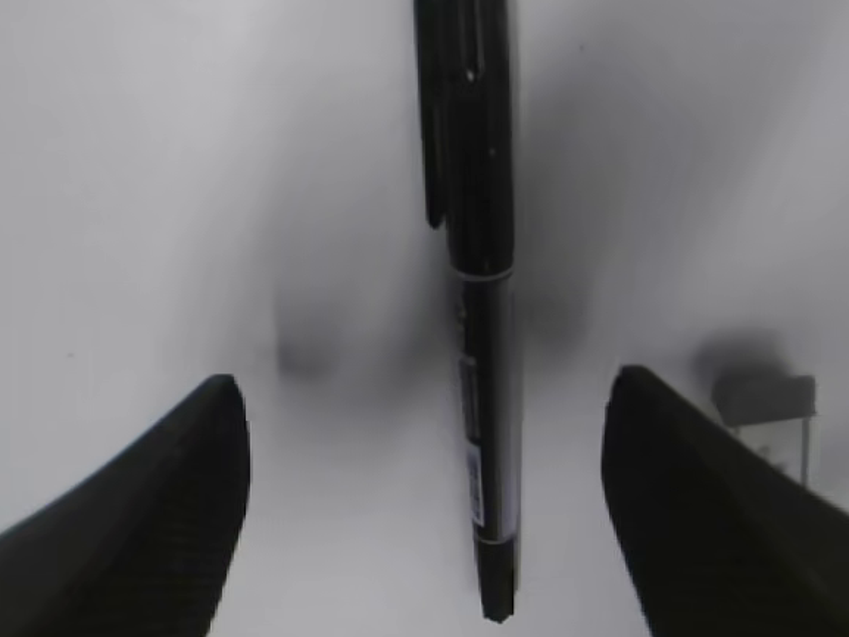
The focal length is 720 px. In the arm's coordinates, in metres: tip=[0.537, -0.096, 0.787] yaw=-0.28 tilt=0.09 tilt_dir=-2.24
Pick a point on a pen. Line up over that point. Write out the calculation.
Pen: pixel (478, 289)
Going straight down, the gripper lands at: (431, 366)
Gap right in the picture ≈ 0.008 m
Gap up in the picture ≈ 0.021 m
Picture right, in the arm's axes = (cos(yaw), sin(yaw)) = (cos(-0.28), sin(-0.28)) = (0.961, -0.276)
Picture up, in the arm's axes = (-sin(yaw), cos(yaw)) = (0.276, 0.961)
Move = gap right * picture right + gap up * picture up = 0.008 * (0.961, -0.276) + 0.021 * (0.276, 0.961) = (0.013, 0.018) m
New position = tip + move = (0.537, -0.096) + (0.013, 0.018) = (0.550, -0.078) m
Distance to move = sqrt(0.013^2 + 0.018^2) = 0.022 m
Lined up already (within 0.02 m)? 0.022 >= 0.02, so no
